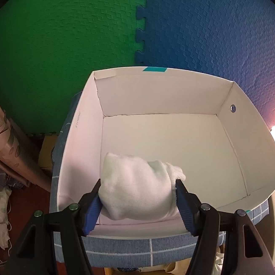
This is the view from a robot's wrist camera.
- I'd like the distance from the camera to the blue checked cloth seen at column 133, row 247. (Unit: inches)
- Roughly 5.3 in
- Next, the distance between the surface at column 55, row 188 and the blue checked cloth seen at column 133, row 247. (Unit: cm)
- Roughly 16.0 cm
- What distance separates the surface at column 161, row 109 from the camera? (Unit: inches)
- Roughly 10.5 in
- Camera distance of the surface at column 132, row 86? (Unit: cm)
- Roughly 22.0 cm
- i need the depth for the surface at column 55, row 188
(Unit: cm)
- Roughly 18.2 cm
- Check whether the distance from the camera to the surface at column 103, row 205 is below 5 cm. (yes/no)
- No
